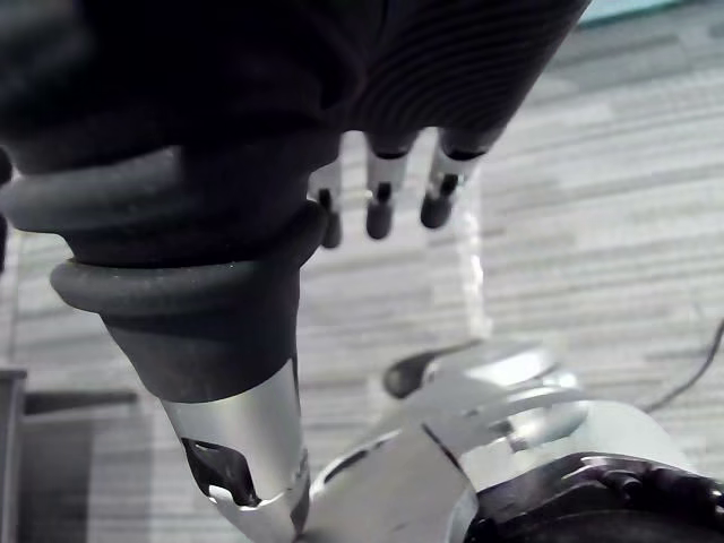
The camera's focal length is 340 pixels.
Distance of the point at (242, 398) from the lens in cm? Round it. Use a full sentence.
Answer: The estimated depth of the point at (242, 398) from the camera is 8 cm.
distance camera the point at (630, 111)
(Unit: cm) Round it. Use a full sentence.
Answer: The distance between the lens and the point at (630, 111) is 66 cm.
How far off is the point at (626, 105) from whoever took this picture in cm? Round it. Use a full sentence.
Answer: Seen from the camera, the point at (626, 105) lies at a depth of 67 cm.
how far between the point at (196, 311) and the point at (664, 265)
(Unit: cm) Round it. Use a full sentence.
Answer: The vector from the point at (196, 311) to the point at (664, 265) has a length of 78 cm.
